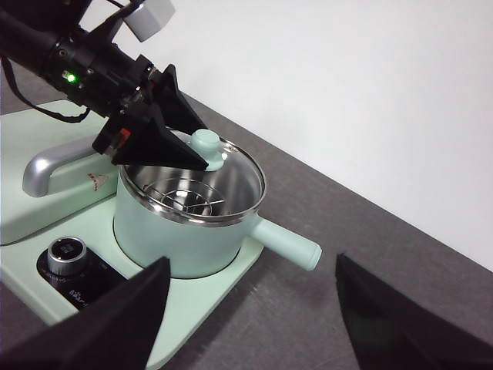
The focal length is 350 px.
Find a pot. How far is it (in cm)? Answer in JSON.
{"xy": [192, 217], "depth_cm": 31.9}
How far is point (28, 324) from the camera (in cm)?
33.8
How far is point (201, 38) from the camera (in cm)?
79.7
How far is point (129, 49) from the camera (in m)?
0.902
